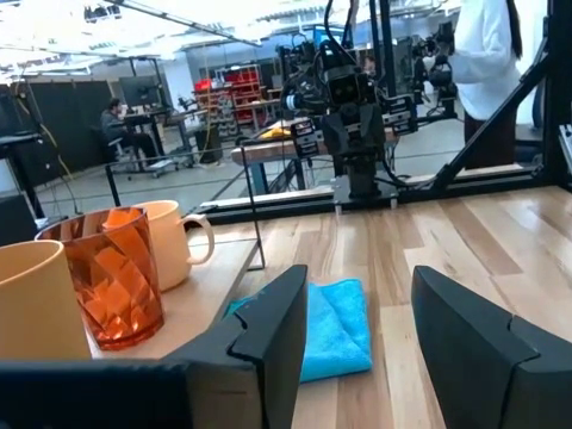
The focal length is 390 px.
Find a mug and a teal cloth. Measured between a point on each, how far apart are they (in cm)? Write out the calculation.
Mug: pixel (174, 257), depth: about 44.0 cm
Teal cloth: pixel (337, 341), depth: about 36.2 cm
Gap across the image: about 19.8 cm
Depth gap = 44.0 - 36.2 = 7.8 cm
Total distance = sqrt(gap across the image^2 + depth gap^2) = sqrt(19.8^2 + 7.8^2) = 21.3 cm
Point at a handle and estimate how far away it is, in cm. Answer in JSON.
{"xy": [200, 261], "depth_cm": 48.8}
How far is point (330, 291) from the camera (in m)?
0.459
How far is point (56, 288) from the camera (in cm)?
24.1
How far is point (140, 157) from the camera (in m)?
5.127
